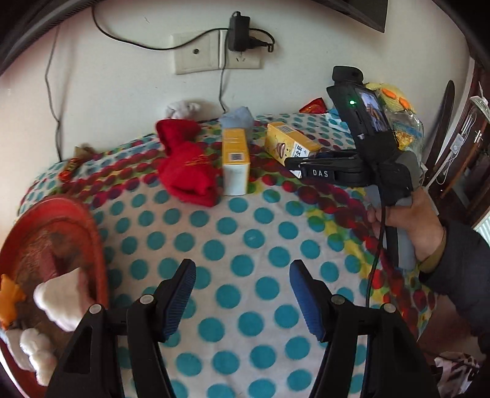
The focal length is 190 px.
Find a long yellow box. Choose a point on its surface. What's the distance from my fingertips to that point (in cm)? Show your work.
Where the fingertips would meet: at (241, 260), depth ~ 13.1 cm
Long yellow box: at (235, 148), depth ~ 22.1 cm
Forward = object depth - fingertip depth = 22.1 - 13.1 = 9.0 cm
Right of the fingertips ~ -0.8 cm
Down from the fingertips ~ -11.2 cm
Distance = sqrt(forward**2 + right**2 + down**2) = sqrt(9.0**2 + (-0.8)**2 + (-11.2)**2) = 14.4 cm
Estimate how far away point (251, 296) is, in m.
0.166
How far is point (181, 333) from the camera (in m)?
0.139
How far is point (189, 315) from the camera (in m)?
0.151
